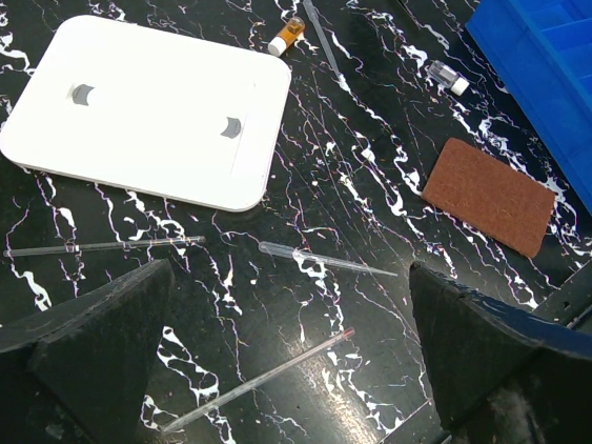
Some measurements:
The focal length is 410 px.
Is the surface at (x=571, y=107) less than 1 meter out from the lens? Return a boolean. True
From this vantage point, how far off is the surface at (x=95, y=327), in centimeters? Depth: 9.2 centimeters.
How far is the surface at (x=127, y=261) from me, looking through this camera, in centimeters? Close to 42.2 centimeters.
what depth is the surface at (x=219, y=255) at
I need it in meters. 0.436 meters, roughly.
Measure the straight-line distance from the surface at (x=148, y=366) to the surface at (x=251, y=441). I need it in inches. approx 11.6 inches
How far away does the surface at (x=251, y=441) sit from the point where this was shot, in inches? I'd say 14.8 inches.
